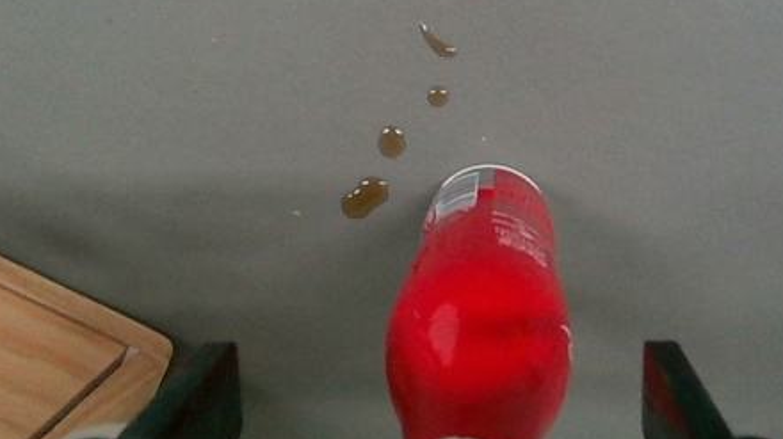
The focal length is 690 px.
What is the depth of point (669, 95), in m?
0.284
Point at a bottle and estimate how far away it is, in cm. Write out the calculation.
Position in the image: (477, 342)
Opposite edges: (387, 355), (570, 355)
Size in the image = 570 - 387 = 183 px
Actual size ≈ 4.7 cm
Distance from the camera = focal length * actual size / size in the image = 690 * 4.7 / 183 = 17.7 cm
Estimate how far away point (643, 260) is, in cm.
29.8
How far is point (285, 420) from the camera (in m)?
0.316
